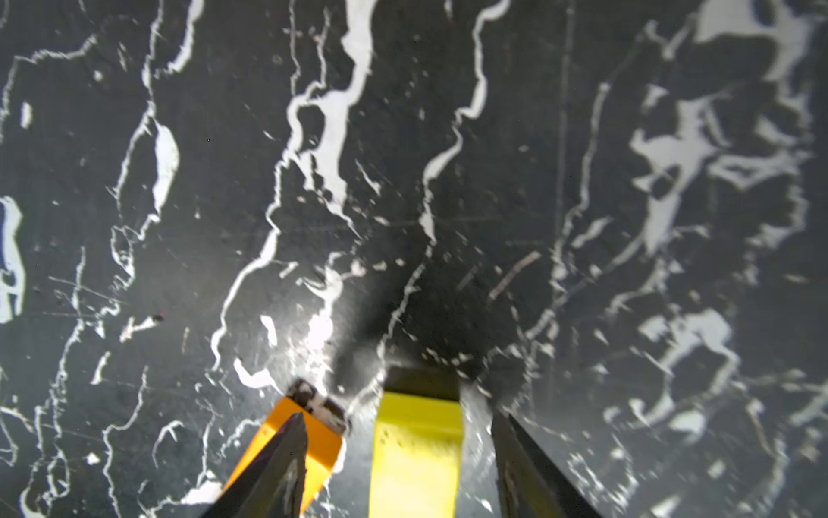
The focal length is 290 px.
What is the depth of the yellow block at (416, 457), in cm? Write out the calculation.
Physical size ≈ 2.7 cm
Opposite edges: (373, 454), (460, 461)
Size in pixels = √((460 - 373)² + (461 - 454)²) = 87 px
Distance = focal length · physical size / size in pixels = 290 · 2.7 / 87 = 9.0 cm
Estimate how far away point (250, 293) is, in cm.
10.5
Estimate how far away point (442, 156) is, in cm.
8.9
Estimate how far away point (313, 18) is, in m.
0.09
